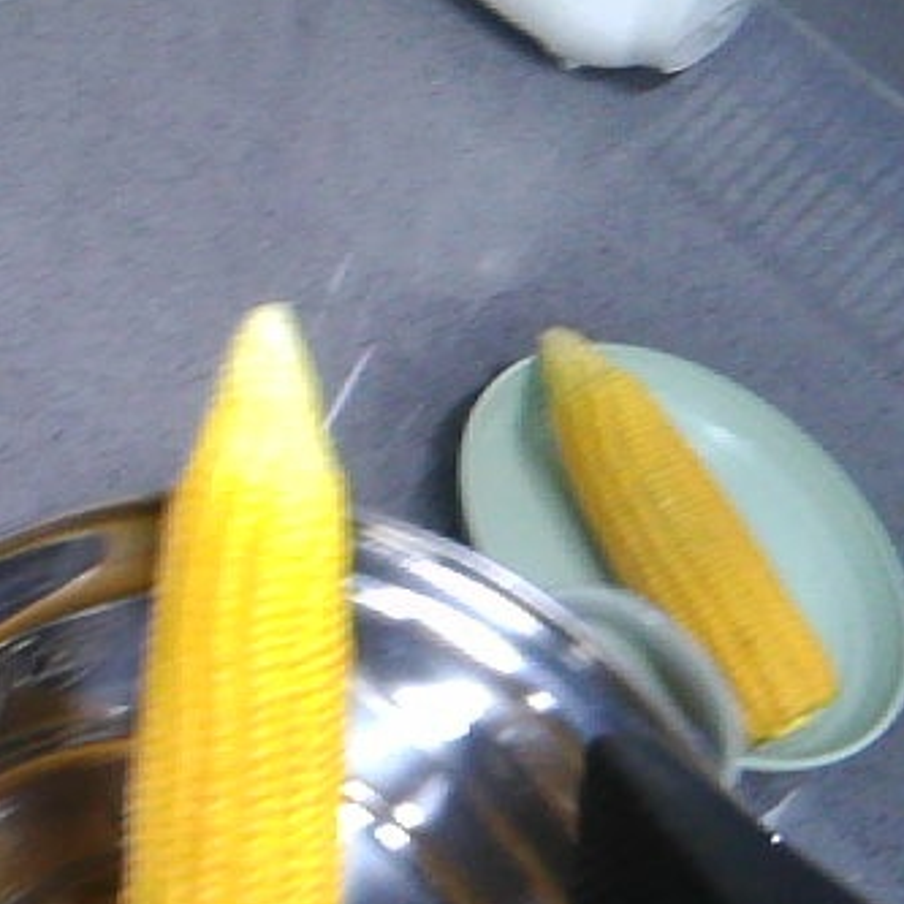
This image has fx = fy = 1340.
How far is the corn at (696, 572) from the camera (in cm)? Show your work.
Real size ≈ 17.8 cm
Opposite edges: (540, 346), (801, 724)
Apparent size = √((801 − 540)² + (724 − 346)²) = 459 px
Distance from the camera = focal length × real size / apparent size = 1340 × 17.8 / 459 = 52.0 cm
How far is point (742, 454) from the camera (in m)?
0.596
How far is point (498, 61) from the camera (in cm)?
76.9
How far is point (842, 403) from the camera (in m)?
0.677
